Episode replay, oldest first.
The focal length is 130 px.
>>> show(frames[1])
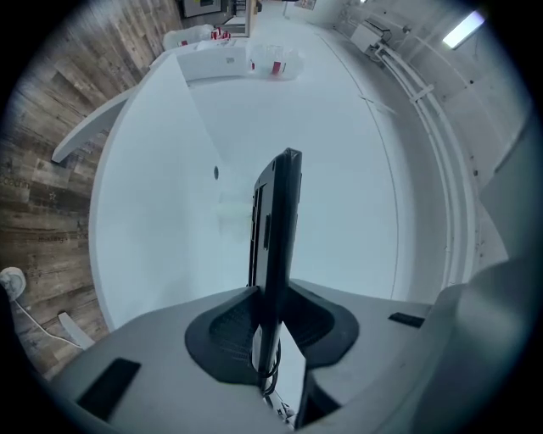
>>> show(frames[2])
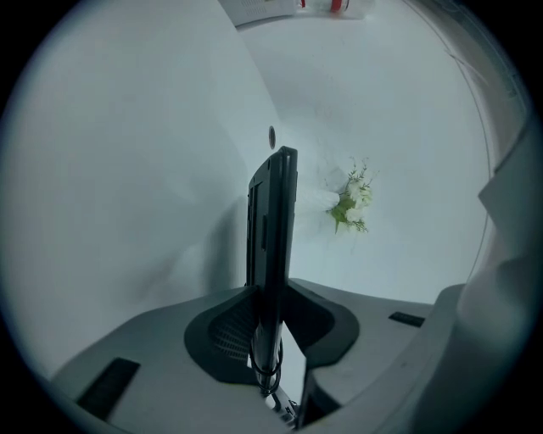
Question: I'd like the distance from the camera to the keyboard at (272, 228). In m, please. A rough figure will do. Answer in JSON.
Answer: {"result_m": 0.08}

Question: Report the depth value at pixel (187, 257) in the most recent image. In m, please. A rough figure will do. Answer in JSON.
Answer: {"result_m": 0.11}

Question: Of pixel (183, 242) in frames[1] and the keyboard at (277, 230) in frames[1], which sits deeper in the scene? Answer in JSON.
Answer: {"result": "pixel (183, 242) in frames[1]"}

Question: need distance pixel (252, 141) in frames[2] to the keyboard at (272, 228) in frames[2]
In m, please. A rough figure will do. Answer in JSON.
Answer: {"result_m": 0.22}

